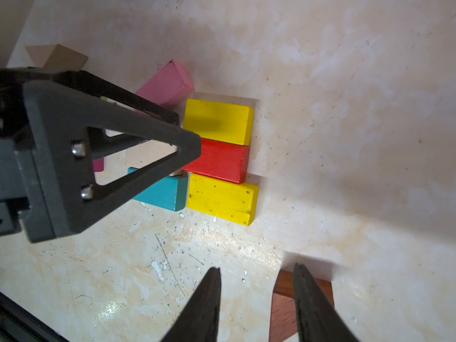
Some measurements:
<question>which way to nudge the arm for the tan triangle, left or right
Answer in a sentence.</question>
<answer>Horizontally, the tan triangle is offset from the gripper to the left.</answer>
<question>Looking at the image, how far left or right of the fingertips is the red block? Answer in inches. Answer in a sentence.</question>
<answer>With respect to the gripper tips, the lateral displacement of the red block is 1.4 inches left.</answer>
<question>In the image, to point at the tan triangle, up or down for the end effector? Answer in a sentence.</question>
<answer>In this camera frame, the fingers aim at the tan triangle once they move up.</answer>
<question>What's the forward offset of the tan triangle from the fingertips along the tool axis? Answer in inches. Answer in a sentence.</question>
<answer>Counting only the direction the gripper points, the tan triangle is ahead of the jaw tips by 6.9 inches.</answer>
